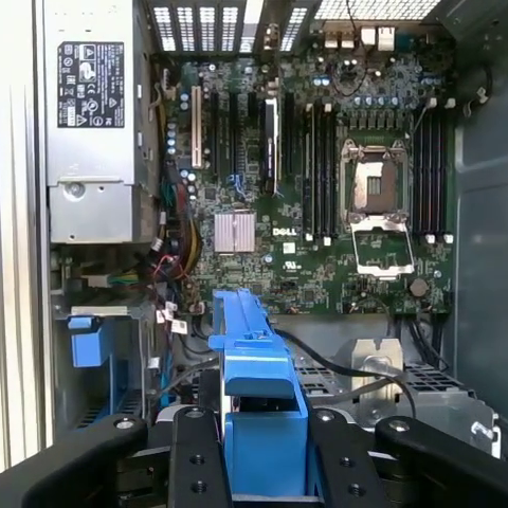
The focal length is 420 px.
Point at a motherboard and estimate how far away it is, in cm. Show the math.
Location: (312, 158)
Endpoints: (310, 49), (310, 312)
Size in the image = 312 − 49 = 263 px
Actual size ≈ 29.3 cm
Distance = focal length × actual size ÷ size in the image = 420 × 29.3 ÷ 263 = 46.8 cm
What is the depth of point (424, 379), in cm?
44.3
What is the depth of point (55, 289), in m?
0.340
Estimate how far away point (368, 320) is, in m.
0.488
